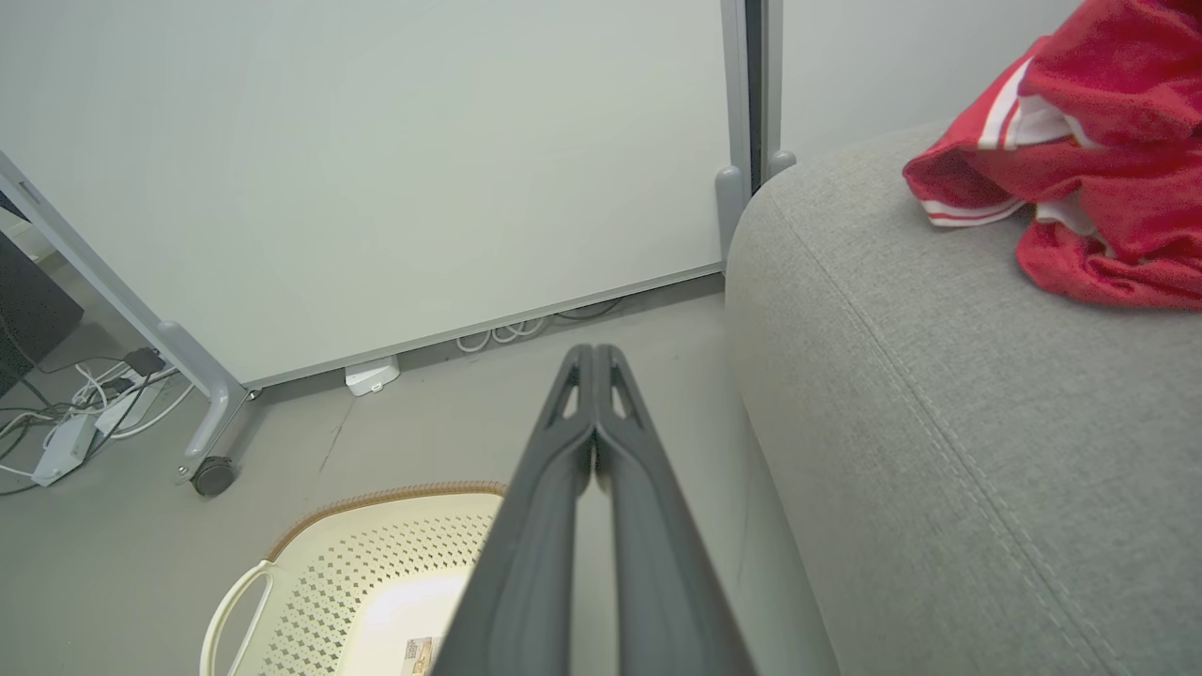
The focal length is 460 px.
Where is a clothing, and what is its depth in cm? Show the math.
Position in the image: (1080, 189)
Edge pixels: (1052, 34), (1052, 292)
Span in pixels = 292 - 34 = 258 px
Physical span ≈ 12.0 cm
Depth = focal length × physical span / span in pixels = 460 × 12.0 / 258 = 21.4 cm
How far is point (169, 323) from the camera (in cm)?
74.2
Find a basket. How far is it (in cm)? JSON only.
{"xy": [376, 563], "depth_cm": 52.5}
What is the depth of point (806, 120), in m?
0.644
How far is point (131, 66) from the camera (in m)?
0.512
